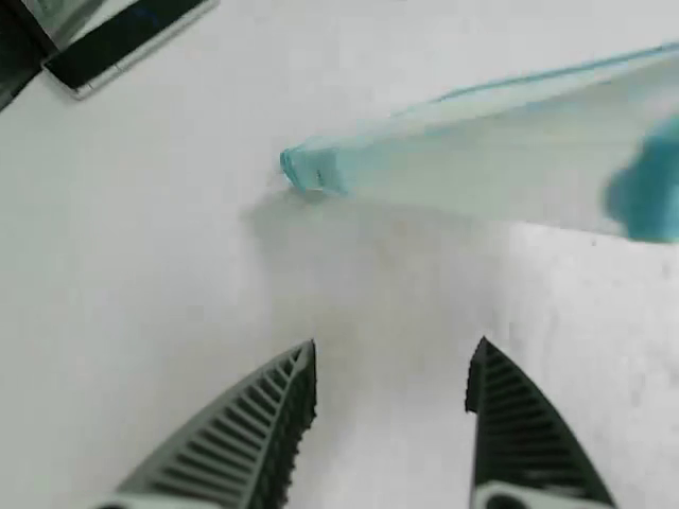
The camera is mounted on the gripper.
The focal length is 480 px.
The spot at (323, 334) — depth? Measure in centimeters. Estimated at 25.8 cm.
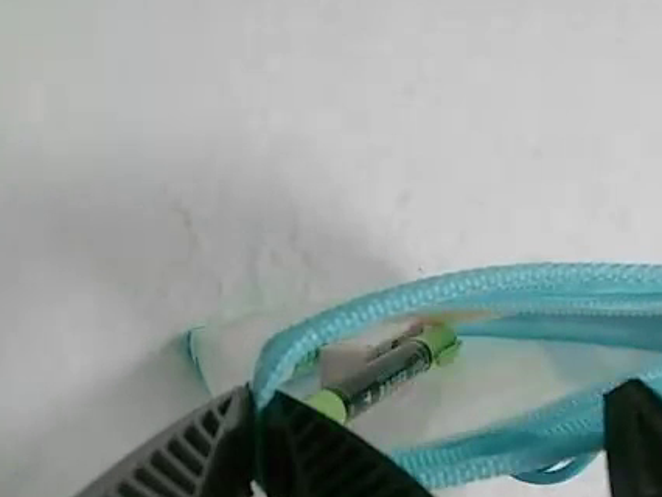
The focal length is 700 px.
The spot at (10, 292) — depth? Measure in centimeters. Estimated at 32.1 cm.
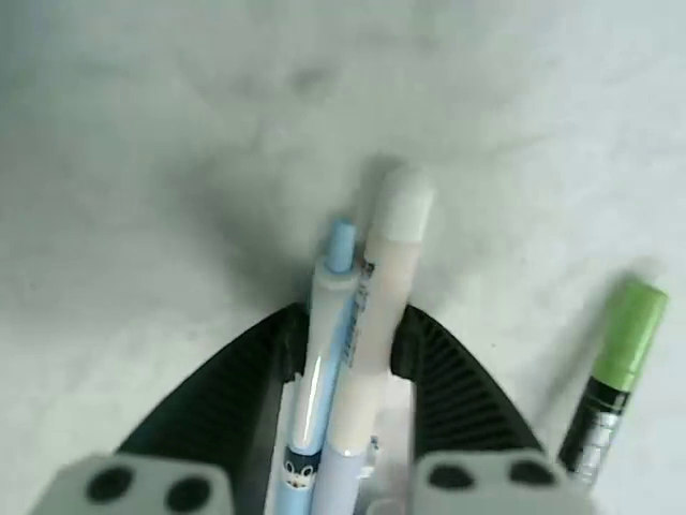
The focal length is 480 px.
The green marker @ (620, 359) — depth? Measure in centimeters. Estimated at 12.7 cm.
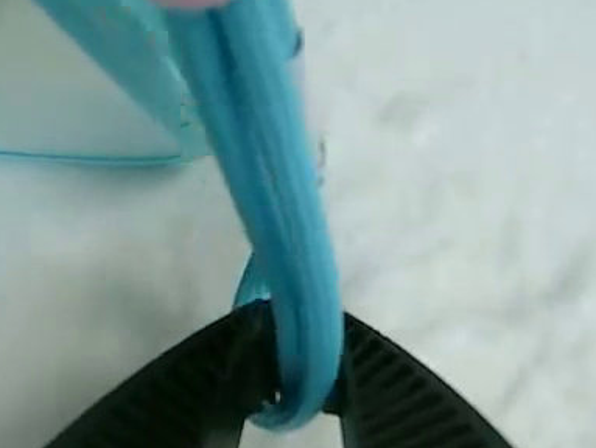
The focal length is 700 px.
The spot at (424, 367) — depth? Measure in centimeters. Estimated at 11.3 cm.
